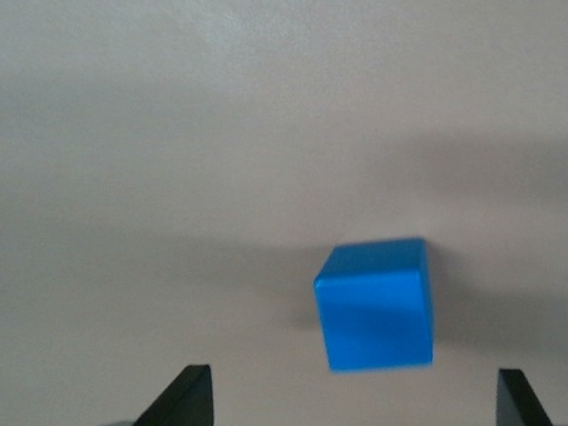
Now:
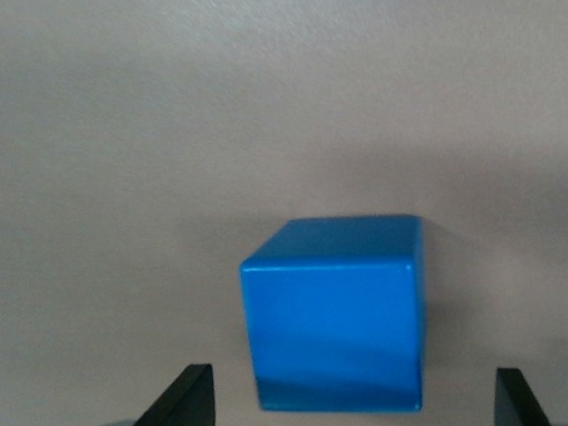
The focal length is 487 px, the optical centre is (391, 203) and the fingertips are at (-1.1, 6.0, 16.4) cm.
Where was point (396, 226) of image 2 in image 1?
[408, 246]
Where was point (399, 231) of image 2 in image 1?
[410, 250]
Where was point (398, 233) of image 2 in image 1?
[409, 252]
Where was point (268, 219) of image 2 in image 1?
[321, 246]
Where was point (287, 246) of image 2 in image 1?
[339, 265]
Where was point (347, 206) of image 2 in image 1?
[372, 232]
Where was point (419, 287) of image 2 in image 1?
[426, 291]
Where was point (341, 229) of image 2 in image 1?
[371, 251]
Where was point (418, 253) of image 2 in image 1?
[423, 266]
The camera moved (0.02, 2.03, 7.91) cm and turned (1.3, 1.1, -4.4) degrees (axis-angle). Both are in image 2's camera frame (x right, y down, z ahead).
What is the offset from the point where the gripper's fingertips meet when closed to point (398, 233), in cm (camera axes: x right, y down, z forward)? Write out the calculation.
In image 1: (409, 252)
Lens distortion: small
With the camera's turn undone = (409, 252) rotated by (-1.3, -1.1, 4.4) degrees = (395, 264)
Shift in y = 264 − 233 = 31 px
Pixels from centre = 264 − 203 = 61 px
Depth = (focal length × move down − pixels from centre × move ahead) / shift = (487 × 2.03 − 61 × 7.91) / 31 = (988.61 − 482.51) / 31 = 506.1 / 31 = 16.3 cm
Right of the camera = (x − centre x) × depth / focal length = (398 − 391) × 16.3 / 487 = 0.2 cm
Down from the camera = (y − centre y) × depth / focal length = (233 − 203) × 16.3 / 487 = 1.0 cm
From the fingertips = (right, down, depth) − fingertips = (0.2, 1.0, 16.3) − (-1.1, 6.0, 16.4) = (1.3, -5.0, -0.1) cm
Between the fingers? no
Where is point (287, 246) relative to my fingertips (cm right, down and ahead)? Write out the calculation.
In image 1: (339, 265)
Lens distortion: small
With the camera's turn undone = (339, 265) rotated by (-1.3, -1.1, 4.4) degrees = (324, 272)
Shift in x = 324 − 287 = 37 px
Pixels from centre = 324 − 391 = -67 px
Depth = (focal length × move right − pixels from centre × move ahead) / shift = (487 × 0.02 − (-67) × 7.91) / 37 = (9.74 − (-529.97)) / 37 = 539.71 / 37 = 14.6 cm
Right of the camera = (x − centre x) × depth / focal length = (287 − 391) × 14.6 / 487 = -3.1 cm
Down from the camera = (y − centre y) × depth / focal length = (246 − 203) × 14.6 / 487 = 1.3 cm
From the fingertips = (right, down, depth) − fingertips = (-3.1, 1.3, 14.6) − (-1.1, 6.0, 16.4) = (-2.0, -4.7, -1.8) cm
Between the fingers? no
